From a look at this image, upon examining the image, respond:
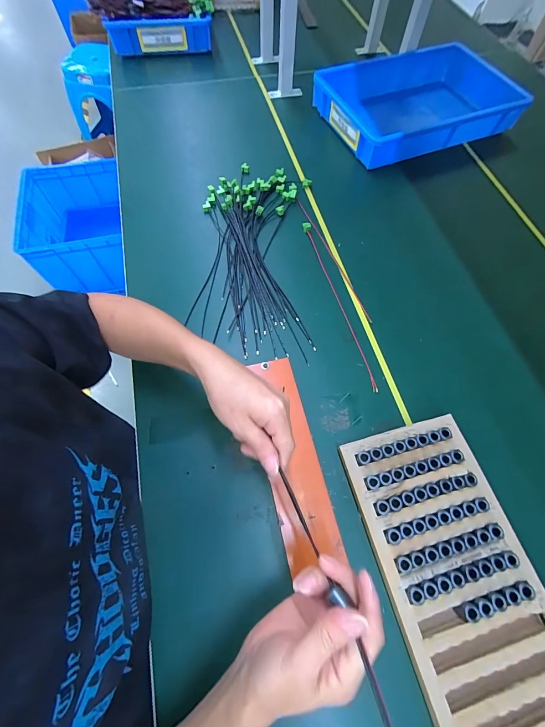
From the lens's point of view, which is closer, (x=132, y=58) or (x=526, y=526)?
(x=526, y=526)

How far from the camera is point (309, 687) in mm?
236

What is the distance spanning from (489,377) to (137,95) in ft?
3.322

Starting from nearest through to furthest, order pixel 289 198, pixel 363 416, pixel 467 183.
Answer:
pixel 363 416, pixel 289 198, pixel 467 183

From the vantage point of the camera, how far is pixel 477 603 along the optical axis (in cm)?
34.9

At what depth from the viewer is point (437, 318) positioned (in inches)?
23.92

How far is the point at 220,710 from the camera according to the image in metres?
0.268

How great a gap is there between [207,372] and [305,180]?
0.537 metres

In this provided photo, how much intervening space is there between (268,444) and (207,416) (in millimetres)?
156

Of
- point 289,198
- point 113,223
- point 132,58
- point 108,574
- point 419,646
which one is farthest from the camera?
point 113,223

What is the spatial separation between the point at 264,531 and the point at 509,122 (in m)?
1.029

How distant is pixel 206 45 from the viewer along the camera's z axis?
32.86 inches

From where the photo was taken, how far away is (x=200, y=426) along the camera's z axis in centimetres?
45.0

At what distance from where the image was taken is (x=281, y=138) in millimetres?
709

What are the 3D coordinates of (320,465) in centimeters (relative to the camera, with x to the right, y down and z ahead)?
(6.8, 14.4, 43.7)

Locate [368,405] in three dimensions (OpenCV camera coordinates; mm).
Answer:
(147, 65, 476)

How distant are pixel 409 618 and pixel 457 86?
1191mm

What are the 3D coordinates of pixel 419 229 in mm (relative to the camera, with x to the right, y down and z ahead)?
(304, -278, 641)

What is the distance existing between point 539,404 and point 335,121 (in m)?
0.771

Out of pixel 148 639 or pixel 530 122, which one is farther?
pixel 530 122

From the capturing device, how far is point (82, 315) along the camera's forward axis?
370 millimetres

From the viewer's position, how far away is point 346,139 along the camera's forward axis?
0.717 metres

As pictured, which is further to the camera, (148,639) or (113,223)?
(113,223)
